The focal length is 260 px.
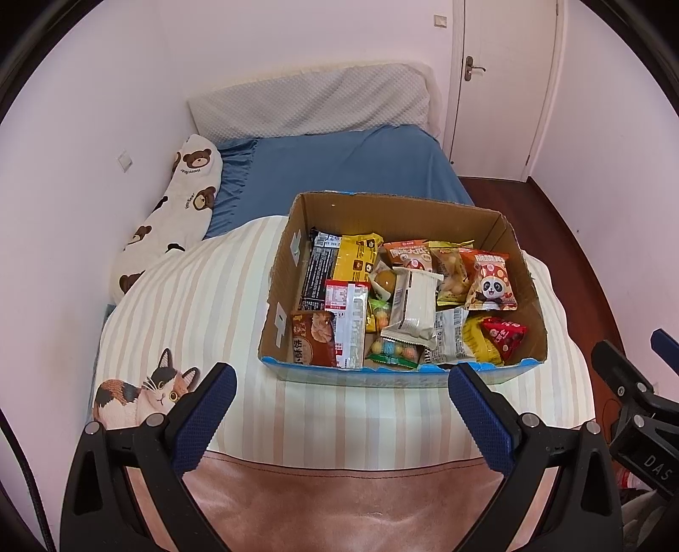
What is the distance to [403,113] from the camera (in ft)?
4.306

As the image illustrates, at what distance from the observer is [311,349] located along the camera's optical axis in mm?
320

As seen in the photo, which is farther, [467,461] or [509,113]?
[509,113]

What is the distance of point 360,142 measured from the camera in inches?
49.80

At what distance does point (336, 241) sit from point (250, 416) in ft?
0.928

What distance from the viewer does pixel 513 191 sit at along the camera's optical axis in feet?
5.517

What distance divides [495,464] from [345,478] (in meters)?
0.287

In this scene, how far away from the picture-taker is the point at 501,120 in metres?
1.321

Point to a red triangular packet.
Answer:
(505, 336)

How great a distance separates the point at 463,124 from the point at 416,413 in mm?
1869

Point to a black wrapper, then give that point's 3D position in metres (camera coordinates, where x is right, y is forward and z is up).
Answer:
[318,272], at (-0.030, 0.367, 0.022)

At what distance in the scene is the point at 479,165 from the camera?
5.529ft

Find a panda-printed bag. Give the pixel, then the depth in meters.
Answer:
(490,283), 0.308 meters

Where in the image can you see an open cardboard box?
[403, 212]

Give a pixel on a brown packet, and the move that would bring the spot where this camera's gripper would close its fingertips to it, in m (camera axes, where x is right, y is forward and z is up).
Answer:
(312, 344), offset (-0.034, 0.190, -0.036)

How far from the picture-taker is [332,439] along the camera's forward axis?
29.4cm

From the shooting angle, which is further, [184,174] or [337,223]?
[184,174]

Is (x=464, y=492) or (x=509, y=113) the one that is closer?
(x=464, y=492)

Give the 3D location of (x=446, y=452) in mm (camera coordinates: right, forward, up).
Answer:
(143, 277, -221)

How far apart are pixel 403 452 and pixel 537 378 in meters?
0.242

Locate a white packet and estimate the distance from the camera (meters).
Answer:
[414,306], 0.317 meters

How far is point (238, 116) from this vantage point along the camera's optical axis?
1264 mm

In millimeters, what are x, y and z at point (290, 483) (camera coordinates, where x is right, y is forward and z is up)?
(-65, 269, -259)
